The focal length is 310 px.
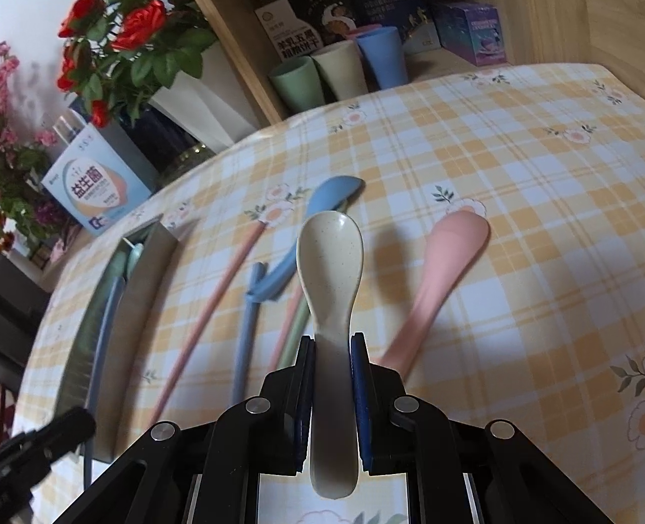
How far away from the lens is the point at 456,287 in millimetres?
177

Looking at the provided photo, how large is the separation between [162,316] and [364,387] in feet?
0.852

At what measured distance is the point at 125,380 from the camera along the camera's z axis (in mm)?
238

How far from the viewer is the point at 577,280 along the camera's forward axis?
0.140 metres

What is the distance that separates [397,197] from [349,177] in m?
0.048

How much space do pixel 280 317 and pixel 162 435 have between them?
0.155 m

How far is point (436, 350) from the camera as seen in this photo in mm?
158

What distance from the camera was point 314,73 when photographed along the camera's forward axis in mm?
405

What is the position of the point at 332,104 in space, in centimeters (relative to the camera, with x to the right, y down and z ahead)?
(1.4, -23.0, 41.0)

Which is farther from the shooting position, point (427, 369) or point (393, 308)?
point (393, 308)

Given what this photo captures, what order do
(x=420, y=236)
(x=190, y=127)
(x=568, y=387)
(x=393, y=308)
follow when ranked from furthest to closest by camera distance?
(x=190, y=127)
(x=420, y=236)
(x=393, y=308)
(x=568, y=387)

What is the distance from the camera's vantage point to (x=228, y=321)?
23.5cm

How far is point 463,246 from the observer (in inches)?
7.11

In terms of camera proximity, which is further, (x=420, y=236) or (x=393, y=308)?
(x=420, y=236)

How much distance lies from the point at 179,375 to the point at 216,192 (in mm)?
261

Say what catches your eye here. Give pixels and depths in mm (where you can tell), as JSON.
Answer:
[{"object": "pink spoon", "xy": [436, 270], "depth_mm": 184}, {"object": "cream spoon", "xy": [329, 261], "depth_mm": 149}, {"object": "yellow checked cloth", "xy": [560, 240], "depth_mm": 161}, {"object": "blue spoon", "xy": [319, 206]}]

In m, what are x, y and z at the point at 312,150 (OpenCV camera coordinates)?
(-0.013, -0.135, 0.359)

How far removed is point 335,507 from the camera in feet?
0.402
